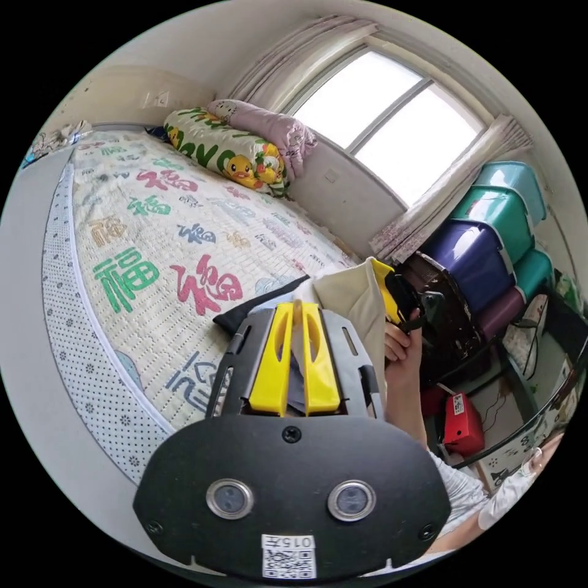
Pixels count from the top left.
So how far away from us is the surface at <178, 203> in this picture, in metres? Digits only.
0.51
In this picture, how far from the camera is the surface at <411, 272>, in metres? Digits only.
1.28
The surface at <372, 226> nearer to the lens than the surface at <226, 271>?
no
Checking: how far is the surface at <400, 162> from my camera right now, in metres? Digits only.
1.45
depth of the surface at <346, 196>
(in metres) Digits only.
1.67
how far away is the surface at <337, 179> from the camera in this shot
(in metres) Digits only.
1.61
